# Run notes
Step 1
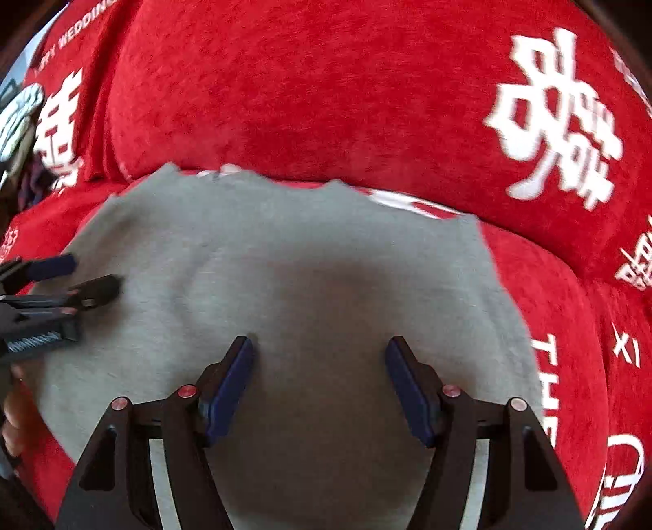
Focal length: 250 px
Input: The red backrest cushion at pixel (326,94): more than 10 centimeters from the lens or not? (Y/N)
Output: Y
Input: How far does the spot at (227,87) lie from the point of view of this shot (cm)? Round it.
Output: about 17 centimeters
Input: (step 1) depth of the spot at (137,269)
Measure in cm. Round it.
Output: about 16 centimeters
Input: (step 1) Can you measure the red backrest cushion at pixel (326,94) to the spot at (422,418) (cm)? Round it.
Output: about 22 centimeters
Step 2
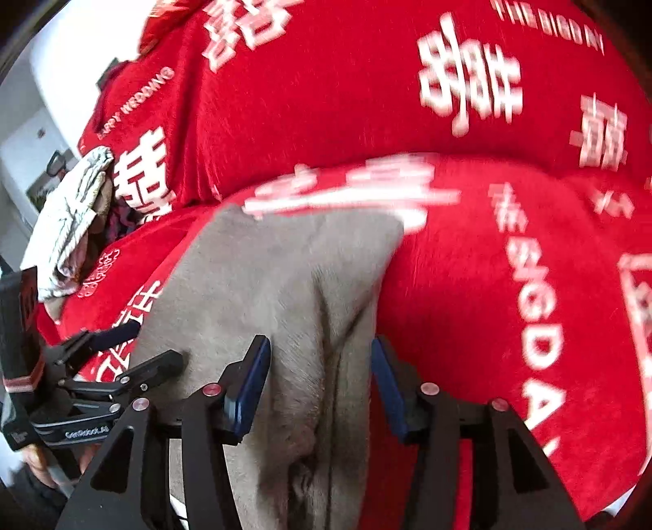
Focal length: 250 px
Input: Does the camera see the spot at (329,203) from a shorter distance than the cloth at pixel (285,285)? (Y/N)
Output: N
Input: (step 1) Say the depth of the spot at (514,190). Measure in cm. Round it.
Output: about 17 centimeters
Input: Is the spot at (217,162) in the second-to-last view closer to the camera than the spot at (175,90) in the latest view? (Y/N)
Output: Y
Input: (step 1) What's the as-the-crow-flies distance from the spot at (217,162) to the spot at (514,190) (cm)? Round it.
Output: about 31 centimeters
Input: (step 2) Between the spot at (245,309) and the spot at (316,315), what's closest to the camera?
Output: the spot at (316,315)
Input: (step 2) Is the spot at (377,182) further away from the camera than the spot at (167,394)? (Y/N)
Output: Y
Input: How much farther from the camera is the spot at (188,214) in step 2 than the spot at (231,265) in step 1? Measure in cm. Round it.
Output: 41 centimeters
